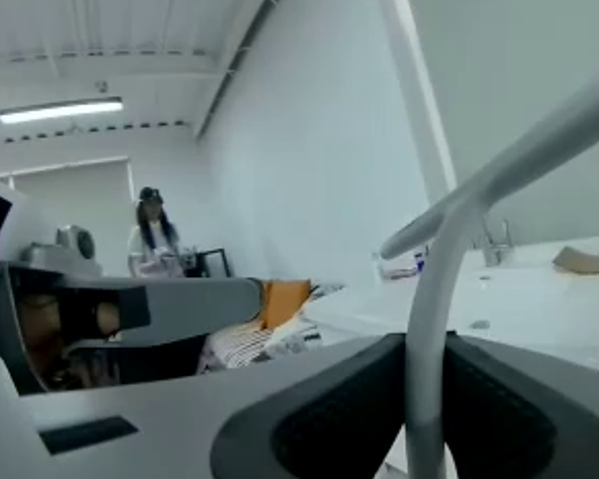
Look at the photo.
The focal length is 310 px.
The depth at the spot at pixel (233, 233) is 13 ft.
The depth of the spot at pixel (346, 177) is 5 ft.
From the lens, the spot at pixel (225, 362) is about 7 ft away.
As far as I can tell, the spot at pixel (206, 25) is 7 ft from the camera.
Of the spot at pixel (161, 48) and the spot at pixel (241, 299), the one with the larger depth is the spot at pixel (161, 48).
The spot at pixel (396, 91) has a depth from the camera of 3 ft.
